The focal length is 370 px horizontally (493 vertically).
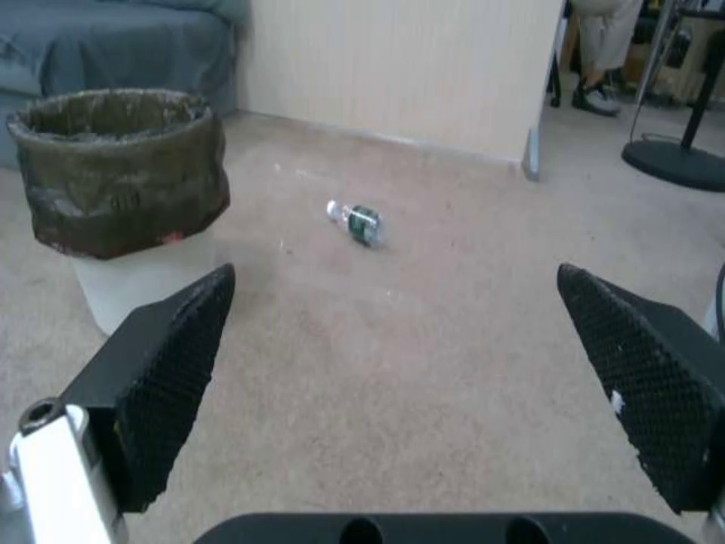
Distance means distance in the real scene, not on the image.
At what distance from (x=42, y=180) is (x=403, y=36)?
1195mm

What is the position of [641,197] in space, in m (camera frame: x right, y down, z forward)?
(0.960, -0.193, 1.247)

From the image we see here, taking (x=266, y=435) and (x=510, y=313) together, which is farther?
(x=510, y=313)

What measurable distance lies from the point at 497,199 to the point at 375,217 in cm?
46.7

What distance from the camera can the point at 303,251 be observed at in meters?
0.810

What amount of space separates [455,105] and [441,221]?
58.0 centimetres

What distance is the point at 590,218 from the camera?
3.502 ft

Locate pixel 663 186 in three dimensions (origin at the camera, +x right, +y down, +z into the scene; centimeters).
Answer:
(112.3, -24.1, 135.2)

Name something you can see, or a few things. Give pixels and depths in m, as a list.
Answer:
- trash bin (121,190): 0.472 m

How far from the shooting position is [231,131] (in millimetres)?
1427

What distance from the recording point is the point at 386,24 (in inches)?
53.41

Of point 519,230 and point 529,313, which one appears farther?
point 519,230

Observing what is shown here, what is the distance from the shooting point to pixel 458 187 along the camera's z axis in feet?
3.831

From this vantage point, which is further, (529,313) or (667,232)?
(667,232)

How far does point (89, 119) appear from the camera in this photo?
0.599 m

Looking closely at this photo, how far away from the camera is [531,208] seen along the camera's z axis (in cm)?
108.7

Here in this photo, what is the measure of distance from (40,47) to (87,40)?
11.5 cm

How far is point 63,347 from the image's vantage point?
1.879 ft
